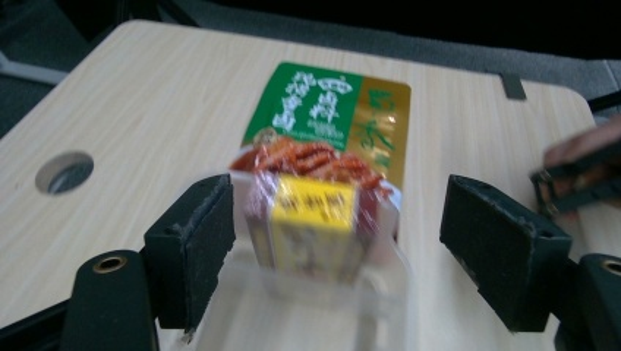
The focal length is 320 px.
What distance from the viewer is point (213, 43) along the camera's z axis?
1.347 feet

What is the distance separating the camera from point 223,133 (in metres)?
0.324

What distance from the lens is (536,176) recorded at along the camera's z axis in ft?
0.685

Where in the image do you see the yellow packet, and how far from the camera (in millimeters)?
(314, 223), 137 millimeters

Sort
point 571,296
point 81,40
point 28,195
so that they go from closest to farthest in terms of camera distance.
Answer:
1. point 571,296
2. point 28,195
3. point 81,40

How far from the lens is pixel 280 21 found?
1.550m

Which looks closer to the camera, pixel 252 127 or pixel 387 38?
pixel 252 127

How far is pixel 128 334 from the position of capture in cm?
4.8

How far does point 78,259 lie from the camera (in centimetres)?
24.7

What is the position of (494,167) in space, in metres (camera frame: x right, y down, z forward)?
(0.181, -0.008, 0.312)

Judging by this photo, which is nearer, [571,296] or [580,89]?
[571,296]

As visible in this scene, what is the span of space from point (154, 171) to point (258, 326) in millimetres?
171

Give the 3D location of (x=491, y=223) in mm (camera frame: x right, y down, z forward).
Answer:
(44, 12, 78)

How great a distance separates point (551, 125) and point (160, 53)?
46.6cm

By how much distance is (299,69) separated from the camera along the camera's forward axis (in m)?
0.381

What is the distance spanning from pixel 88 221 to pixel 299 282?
0.635 ft

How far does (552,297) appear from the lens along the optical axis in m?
0.069

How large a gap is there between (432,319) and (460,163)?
0.155 meters
